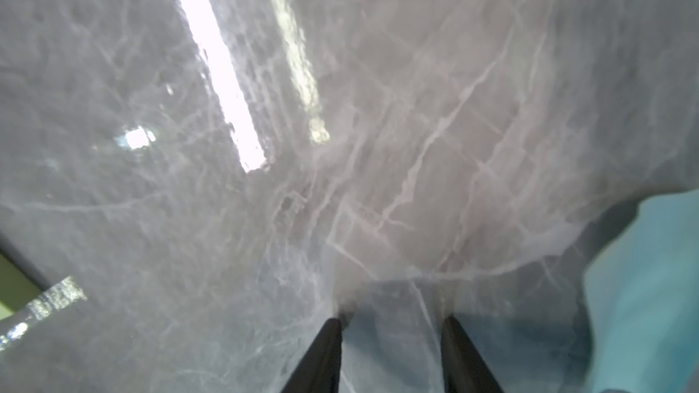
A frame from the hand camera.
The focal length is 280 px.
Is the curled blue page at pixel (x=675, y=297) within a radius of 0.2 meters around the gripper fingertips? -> yes
